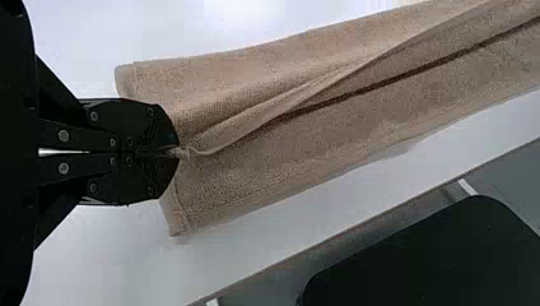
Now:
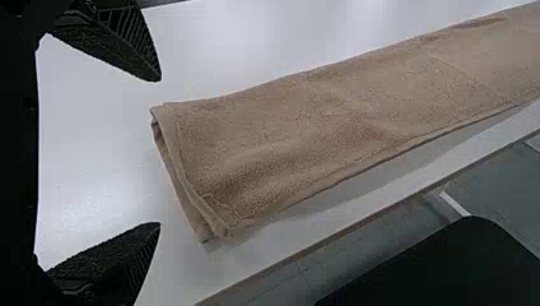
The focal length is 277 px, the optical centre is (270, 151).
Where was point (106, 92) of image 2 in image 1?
[97, 49]
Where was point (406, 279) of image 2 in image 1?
[408, 255]
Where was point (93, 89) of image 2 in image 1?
[83, 45]
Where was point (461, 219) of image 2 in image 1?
[468, 198]
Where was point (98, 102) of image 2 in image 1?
[89, 61]
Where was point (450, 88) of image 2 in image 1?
[491, 62]
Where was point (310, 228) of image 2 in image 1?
[324, 220]
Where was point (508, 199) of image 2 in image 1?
[516, 178]
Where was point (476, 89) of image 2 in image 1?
[522, 64]
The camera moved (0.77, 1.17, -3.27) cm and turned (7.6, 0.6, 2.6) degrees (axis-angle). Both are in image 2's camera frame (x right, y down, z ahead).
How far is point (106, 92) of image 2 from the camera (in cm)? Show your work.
In image 1: (97, 49)
Lens distortion: small
Corrected for the turn = (97, 49) rotated by (-7.6, -0.6, -2.6) degrees = (96, 96)
Parallax in x = 96 - 106 = -10 px
Pixels from centre = 96 - 270 = -174 px
Depth = (focal length · move right - pixels from centre · move ahead) / parallax = (277 · 0.77 - (-174) · (-3.27)) / (-10) = (213.29 - 568.98) / (-10) = -355.69 / (-10) = 35.6 cm
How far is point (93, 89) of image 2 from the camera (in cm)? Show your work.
In image 1: (83, 45)
Lens distortion: small
Corrected for the turn = (83, 45) rotated by (-7.6, -0.6, -2.6) degrees = (82, 93)
Parallax in x = 82 - 93 = -11 px
Pixels from centre = 82 - 270 = -188 px
Depth = (focal length · move right - pixels from centre · move ahead) / parallax = (277 · 0.77 - (-188) · (-3.27)) / (-11) = (213.29 - 614.76) / (-11) = -401.47 / (-11) = 36.5 cm
